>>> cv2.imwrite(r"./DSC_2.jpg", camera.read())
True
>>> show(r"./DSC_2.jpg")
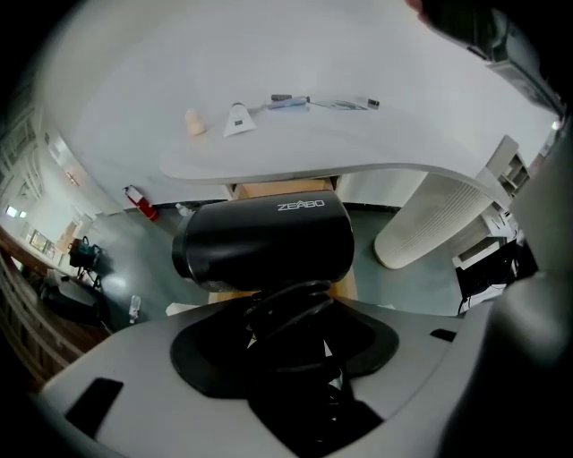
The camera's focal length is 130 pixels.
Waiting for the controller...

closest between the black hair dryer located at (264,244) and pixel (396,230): The black hair dryer located at (264,244).
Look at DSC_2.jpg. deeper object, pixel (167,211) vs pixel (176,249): Pixel (167,211).
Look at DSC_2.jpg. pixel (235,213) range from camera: 0.099 m.
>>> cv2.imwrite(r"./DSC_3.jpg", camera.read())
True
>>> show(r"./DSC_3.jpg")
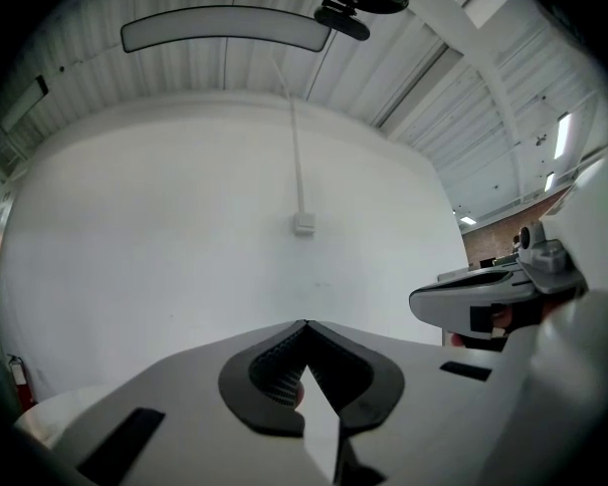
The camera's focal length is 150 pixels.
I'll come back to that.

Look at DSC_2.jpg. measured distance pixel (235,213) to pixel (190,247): 0.046 m.
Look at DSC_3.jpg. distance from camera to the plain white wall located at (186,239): 0.492 m.
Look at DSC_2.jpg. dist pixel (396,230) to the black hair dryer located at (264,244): 0.797 m.
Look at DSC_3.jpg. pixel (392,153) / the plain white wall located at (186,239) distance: 1.668 m.
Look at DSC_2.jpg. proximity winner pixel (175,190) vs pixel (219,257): Pixel (219,257).
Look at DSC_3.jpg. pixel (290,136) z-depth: 0.811 m.
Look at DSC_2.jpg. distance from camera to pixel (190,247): 0.094 m.
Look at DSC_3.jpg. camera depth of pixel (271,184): 0.673 m.
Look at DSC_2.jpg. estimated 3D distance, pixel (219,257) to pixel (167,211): 1.245 m.
